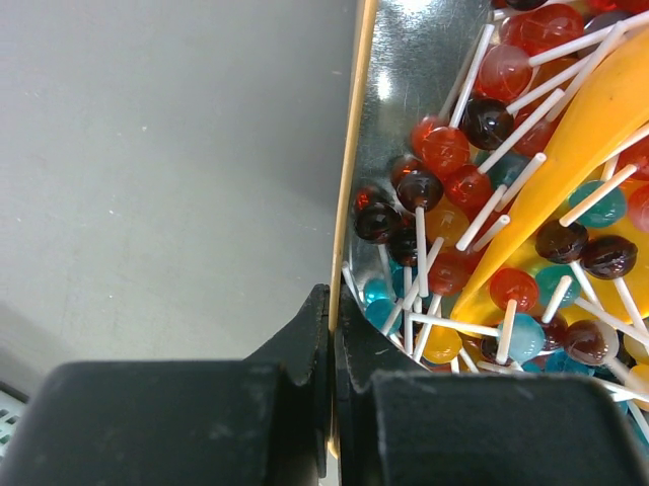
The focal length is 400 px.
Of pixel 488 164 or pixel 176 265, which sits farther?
pixel 176 265

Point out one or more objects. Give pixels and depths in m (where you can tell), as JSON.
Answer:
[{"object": "shiny metal tin", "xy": [355, 153]}, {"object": "candies", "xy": [447, 153], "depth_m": 0.117}]

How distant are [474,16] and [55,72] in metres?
0.19

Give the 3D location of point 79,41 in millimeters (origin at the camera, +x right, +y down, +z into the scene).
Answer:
(-115, -93, 180)

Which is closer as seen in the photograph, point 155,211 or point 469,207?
point 469,207

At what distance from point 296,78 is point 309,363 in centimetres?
12.2

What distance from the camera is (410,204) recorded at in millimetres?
124

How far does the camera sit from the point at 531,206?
10.6cm

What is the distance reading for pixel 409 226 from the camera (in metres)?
0.13

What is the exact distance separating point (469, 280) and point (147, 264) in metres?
0.17

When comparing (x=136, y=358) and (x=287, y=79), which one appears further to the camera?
(x=136, y=358)

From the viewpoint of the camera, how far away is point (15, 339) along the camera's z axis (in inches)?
11.37

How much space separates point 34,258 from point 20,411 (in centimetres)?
14.0

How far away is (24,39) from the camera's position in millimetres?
188

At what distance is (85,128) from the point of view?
0.649 feet

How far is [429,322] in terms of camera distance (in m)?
0.13

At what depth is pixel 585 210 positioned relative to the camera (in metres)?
0.11

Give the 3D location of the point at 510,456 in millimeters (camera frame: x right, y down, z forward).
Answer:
(14, 16, 29)
